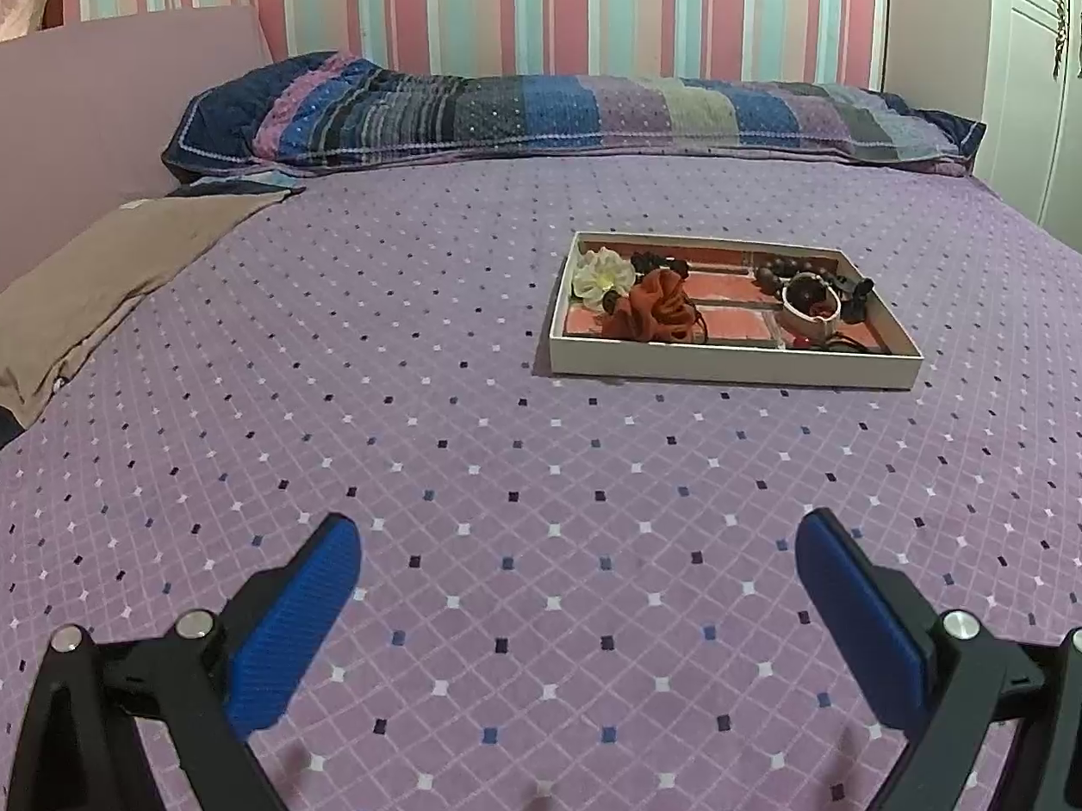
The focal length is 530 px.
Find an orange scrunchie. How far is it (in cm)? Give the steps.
Location: (657, 311)
Opposite edges: (616, 305), (692, 305)
Size in the image = 692 - 616 = 76 px
Actual size ≈ 6.1 cm
Distance from the camera = focal length × actual size / size in the image = 530 × 6.1 / 76 = 42.5 cm
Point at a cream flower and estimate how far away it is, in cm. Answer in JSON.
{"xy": [600, 272], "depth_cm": 53.6}
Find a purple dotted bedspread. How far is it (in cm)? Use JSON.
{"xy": [581, 688], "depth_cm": 21.6}
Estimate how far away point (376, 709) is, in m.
0.199
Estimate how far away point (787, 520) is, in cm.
29.8
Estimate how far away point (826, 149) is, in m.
1.136
